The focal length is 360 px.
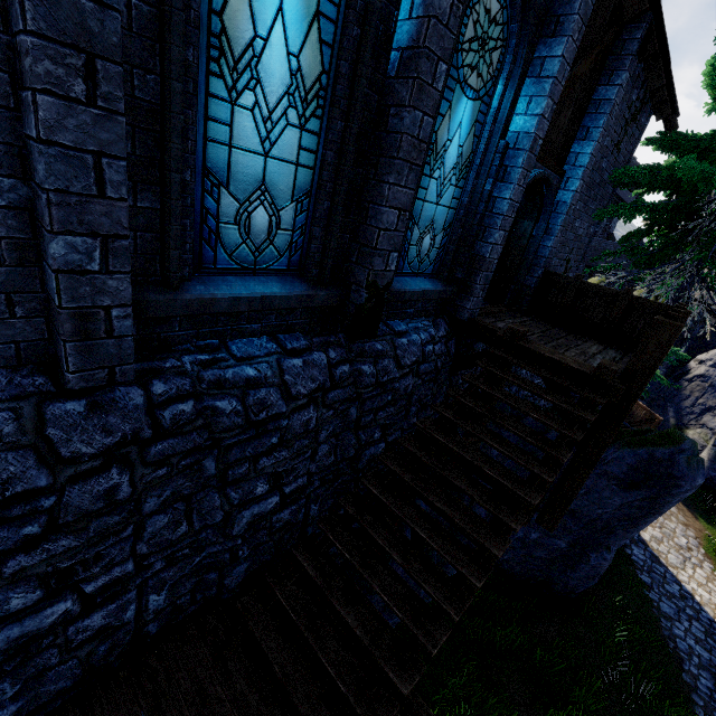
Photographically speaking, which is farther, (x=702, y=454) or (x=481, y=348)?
(x=702, y=454)

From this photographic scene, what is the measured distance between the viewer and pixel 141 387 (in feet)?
10.1

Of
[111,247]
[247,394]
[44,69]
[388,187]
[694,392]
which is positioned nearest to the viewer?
[44,69]

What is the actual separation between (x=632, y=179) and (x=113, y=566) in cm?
1233

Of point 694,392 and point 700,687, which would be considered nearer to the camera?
point 700,687

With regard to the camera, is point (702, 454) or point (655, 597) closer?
point (655, 597)

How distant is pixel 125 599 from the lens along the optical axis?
339cm

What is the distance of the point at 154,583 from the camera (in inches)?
142

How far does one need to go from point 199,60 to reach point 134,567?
4408 mm

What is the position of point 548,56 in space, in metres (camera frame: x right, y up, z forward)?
(2.81, 4.44, 5.28)

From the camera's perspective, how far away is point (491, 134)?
5527mm

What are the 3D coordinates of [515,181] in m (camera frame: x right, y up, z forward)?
(2.57, 2.89, 5.86)

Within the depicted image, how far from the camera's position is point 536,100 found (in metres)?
5.47

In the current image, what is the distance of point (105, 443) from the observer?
279cm

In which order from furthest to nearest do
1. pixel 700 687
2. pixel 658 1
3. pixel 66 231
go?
pixel 700 687, pixel 658 1, pixel 66 231

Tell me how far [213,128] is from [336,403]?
321 cm

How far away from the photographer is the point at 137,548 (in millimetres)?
3346

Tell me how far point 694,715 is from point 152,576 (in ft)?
42.8

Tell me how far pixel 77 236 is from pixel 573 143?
9.25m

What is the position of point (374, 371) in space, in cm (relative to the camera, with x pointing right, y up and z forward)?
(23, -20, 502)

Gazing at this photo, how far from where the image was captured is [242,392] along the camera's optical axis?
3689 millimetres

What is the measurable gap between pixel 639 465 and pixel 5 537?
10619 mm

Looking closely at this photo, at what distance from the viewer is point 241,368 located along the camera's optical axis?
3.69 meters
